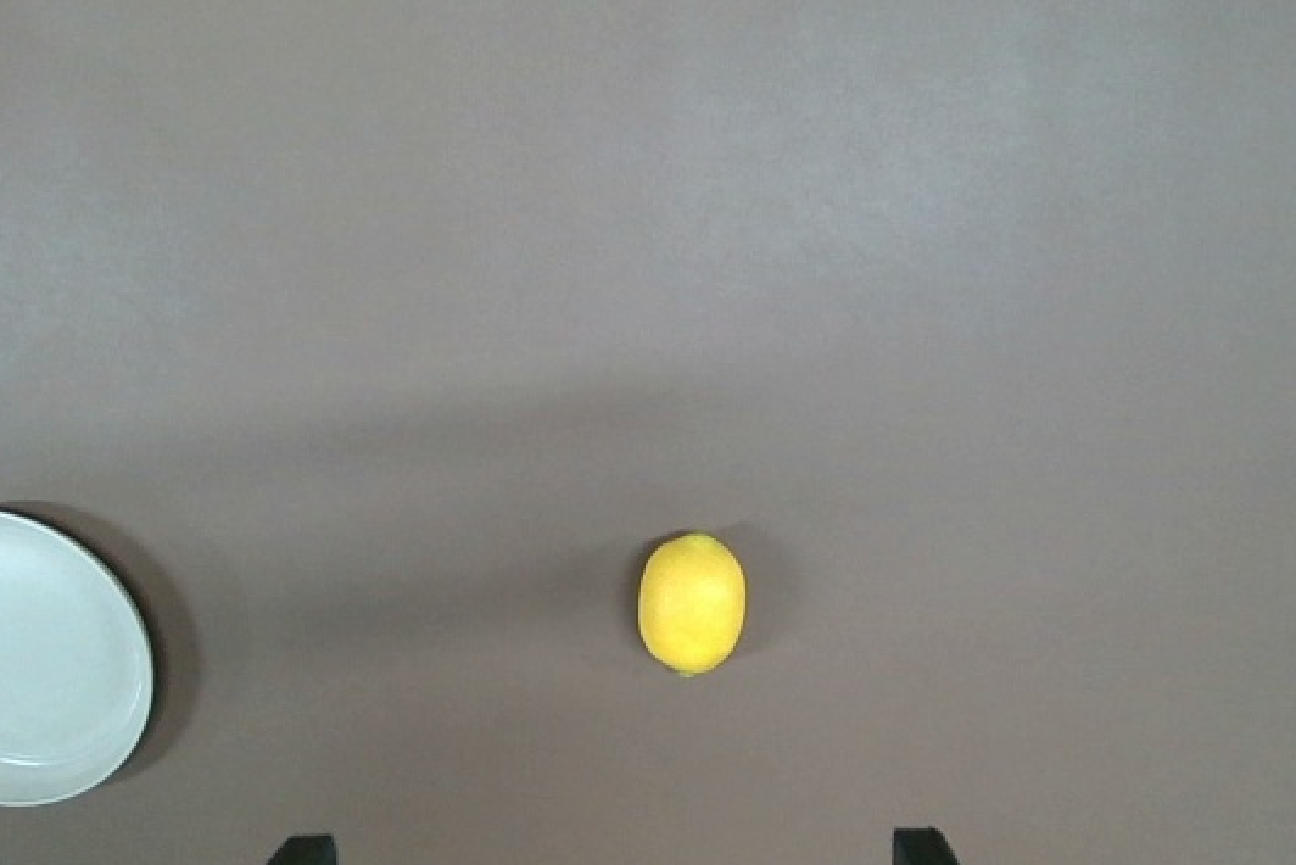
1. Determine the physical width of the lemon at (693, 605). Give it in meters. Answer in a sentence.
Width-wise, the lemon at (693, 605) comes in at 0.066 meters.
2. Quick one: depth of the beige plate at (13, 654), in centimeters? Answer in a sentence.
The estimated depth of the beige plate at (13, 654) from the camera is 60.8 centimeters.
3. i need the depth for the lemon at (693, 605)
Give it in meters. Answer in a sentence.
In this image, the depth of the lemon at (693, 605) is roughly 0.539 meters.
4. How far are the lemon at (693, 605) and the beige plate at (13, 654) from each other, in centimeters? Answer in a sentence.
As the crow flies, the lemon at (693, 605) to the beige plate at (13, 654) is 44.8 centimeters.
